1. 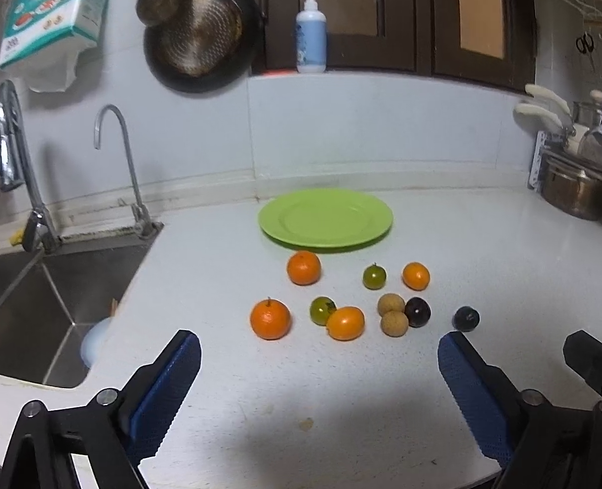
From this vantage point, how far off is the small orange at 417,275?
33.6 cm
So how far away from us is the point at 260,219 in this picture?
49.0 cm
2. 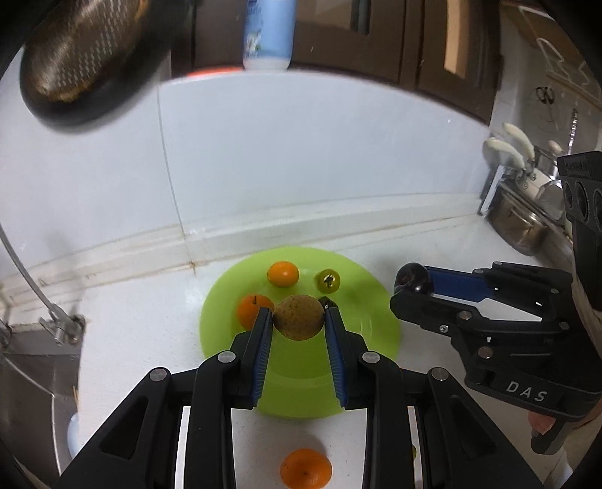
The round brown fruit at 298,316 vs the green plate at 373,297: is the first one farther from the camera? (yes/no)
No
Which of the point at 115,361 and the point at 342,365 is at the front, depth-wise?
The point at 342,365
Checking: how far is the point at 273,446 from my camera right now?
15.1 cm
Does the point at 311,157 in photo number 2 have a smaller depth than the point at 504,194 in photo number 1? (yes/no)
Yes
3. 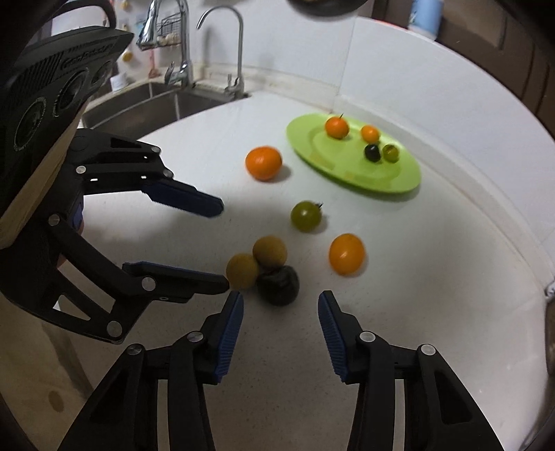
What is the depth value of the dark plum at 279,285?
14.3 cm
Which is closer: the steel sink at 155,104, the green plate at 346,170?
The green plate
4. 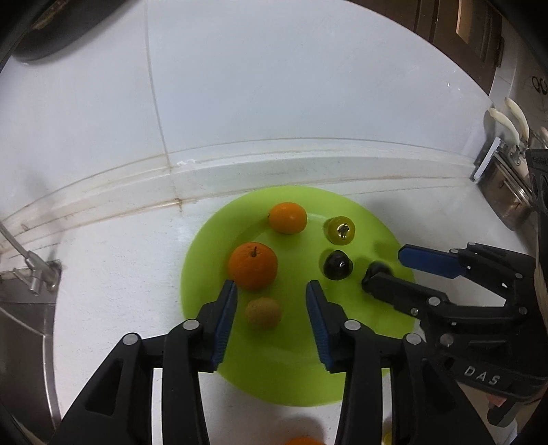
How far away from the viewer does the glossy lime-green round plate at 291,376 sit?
12.6 cm
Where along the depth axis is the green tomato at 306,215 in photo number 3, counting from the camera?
18.6 cm
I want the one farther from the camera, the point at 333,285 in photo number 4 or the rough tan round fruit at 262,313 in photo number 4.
The point at 333,285 in photo number 4
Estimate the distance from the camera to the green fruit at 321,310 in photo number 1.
29.6 cm
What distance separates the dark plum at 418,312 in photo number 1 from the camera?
28.5 cm
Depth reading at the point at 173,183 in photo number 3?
12.4 cm
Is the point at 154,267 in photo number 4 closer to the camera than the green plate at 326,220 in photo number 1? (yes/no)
Yes
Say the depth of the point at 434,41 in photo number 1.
54.3 cm
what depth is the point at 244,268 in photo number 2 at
28.5 cm
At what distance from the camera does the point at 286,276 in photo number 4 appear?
18.7 cm
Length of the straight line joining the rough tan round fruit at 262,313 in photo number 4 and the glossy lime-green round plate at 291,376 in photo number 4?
5.3 cm
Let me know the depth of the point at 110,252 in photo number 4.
19.0 cm
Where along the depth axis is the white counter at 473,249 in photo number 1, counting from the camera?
41.4 cm
